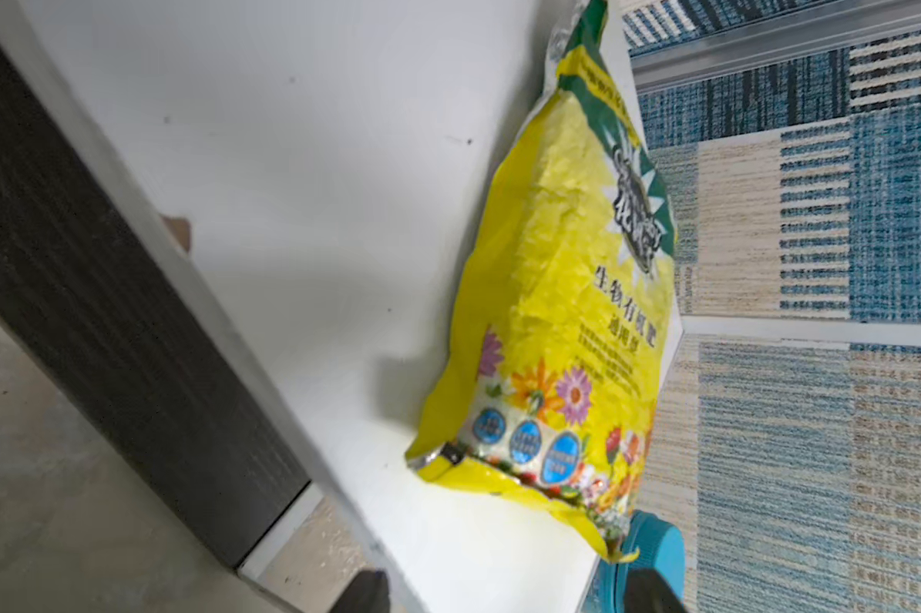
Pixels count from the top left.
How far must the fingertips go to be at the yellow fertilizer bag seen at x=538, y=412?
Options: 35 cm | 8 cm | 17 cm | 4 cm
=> 4 cm
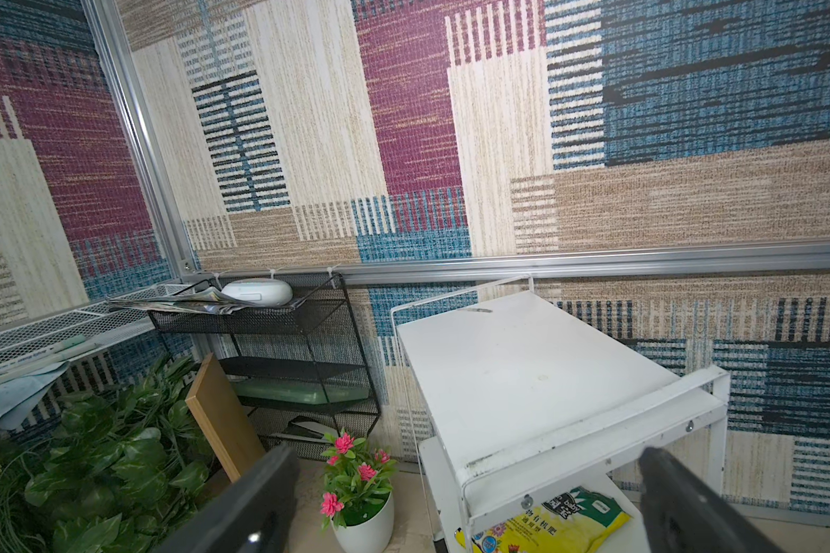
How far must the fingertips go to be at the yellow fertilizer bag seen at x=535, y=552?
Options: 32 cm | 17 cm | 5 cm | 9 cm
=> 32 cm
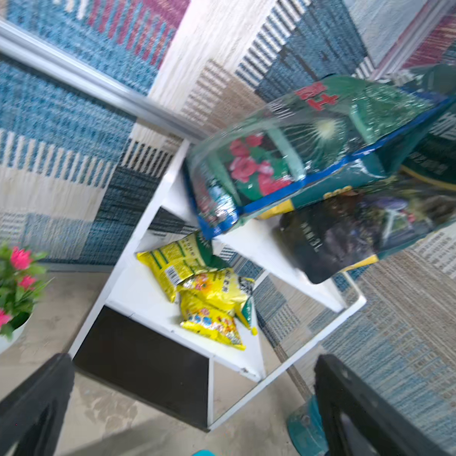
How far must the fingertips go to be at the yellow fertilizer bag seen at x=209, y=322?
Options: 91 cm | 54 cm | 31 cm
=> 31 cm
